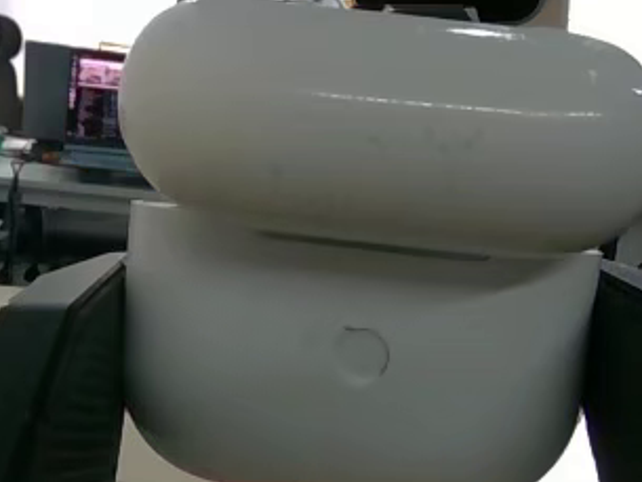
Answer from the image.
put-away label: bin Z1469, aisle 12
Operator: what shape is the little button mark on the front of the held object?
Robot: round, like a circle
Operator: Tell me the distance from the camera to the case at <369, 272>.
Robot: 0.085 metres
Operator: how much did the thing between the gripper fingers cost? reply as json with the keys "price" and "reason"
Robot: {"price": null, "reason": "can't tell the price from a photo"}
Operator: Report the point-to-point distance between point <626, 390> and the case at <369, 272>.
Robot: 0.029 metres
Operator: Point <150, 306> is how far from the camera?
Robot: 0.089 metres
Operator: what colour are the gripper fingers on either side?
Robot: black or dark grey
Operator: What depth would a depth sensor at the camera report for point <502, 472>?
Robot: 0.086 metres
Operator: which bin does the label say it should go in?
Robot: bin Z1469
